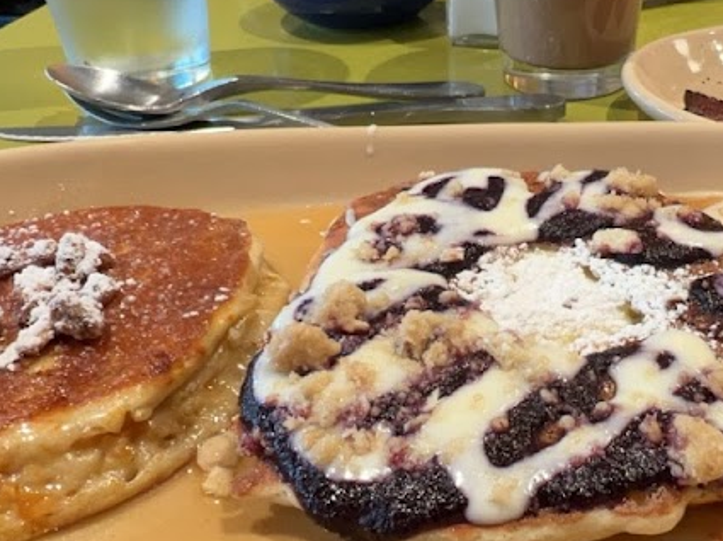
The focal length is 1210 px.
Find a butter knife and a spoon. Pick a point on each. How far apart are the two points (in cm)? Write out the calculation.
Butter knife: at (329, 116), depth ≈ 35.8 cm
Spoon: at (227, 85), depth ≈ 36.9 cm
Gap across the image ≈ 3.4 cm
Depth gap = 36.9 − 35.8 = 1.1 cm
Straight-line distance = √(gap across the image² + depth gap²) = √(3.4² + 1.1²) = 3.6 cm
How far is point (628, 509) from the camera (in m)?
0.214
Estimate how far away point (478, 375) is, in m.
0.235
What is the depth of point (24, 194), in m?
0.303
